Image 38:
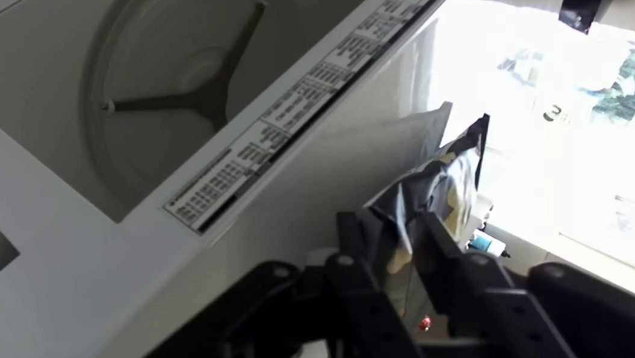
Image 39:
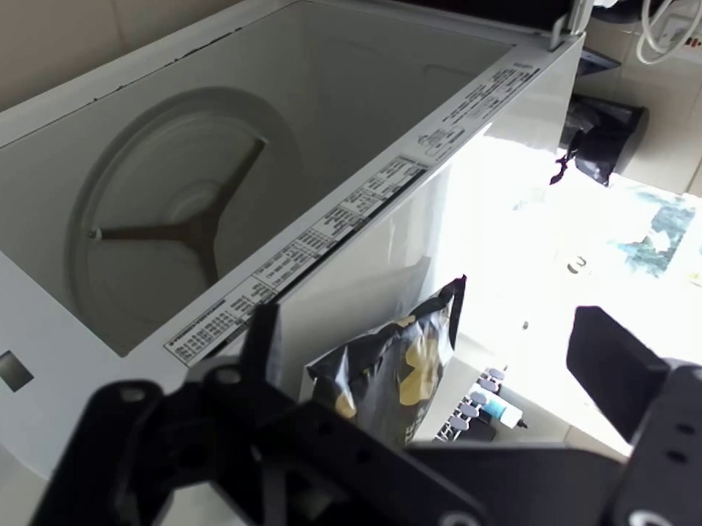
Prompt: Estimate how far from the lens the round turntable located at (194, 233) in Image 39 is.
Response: 0.519 m

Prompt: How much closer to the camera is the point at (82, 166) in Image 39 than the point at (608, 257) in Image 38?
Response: 1.651 m

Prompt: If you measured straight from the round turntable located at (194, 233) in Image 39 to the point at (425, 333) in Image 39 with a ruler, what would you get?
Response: 0.304 m

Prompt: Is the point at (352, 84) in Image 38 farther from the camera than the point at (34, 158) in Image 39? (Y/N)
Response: N

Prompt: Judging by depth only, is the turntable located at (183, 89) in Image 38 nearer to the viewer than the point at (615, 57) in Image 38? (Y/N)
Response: Y

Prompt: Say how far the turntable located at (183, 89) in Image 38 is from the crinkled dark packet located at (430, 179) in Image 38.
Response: 0.308 m

